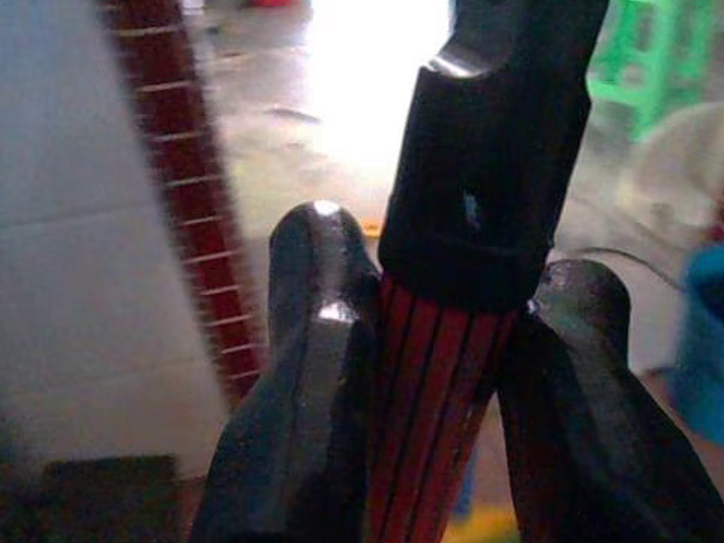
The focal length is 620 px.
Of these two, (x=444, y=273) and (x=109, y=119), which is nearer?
(x=444, y=273)

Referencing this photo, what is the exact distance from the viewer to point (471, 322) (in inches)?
3.08

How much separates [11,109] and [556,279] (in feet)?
1.985

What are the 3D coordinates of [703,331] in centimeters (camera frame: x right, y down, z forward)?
(48.1, 8.4, 84.1)

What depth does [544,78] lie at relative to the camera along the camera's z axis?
0.208 ft

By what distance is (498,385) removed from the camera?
0.086 meters

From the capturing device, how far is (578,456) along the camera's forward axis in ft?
0.204

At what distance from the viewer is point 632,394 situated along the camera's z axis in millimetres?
66

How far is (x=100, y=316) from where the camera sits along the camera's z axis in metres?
0.722

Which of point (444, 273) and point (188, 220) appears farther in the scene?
point (188, 220)

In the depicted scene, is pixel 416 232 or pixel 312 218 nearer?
pixel 416 232

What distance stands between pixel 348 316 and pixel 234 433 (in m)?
0.020

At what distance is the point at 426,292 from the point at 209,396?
0.805 meters

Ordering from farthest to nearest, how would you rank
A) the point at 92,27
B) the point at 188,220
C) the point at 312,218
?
1. the point at 188,220
2. the point at 92,27
3. the point at 312,218

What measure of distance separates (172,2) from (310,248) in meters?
0.521

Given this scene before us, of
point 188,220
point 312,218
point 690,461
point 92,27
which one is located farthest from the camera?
point 188,220

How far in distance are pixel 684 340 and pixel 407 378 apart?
3.151 feet

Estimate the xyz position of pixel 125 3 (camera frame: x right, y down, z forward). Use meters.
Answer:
(-0.200, -0.227, 0.527)

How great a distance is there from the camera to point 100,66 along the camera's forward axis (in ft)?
1.830

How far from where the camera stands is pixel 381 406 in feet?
0.291

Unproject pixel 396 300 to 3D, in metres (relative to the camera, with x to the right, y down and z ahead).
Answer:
(0.005, 0.004, 0.080)

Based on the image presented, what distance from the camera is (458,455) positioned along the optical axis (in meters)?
0.091
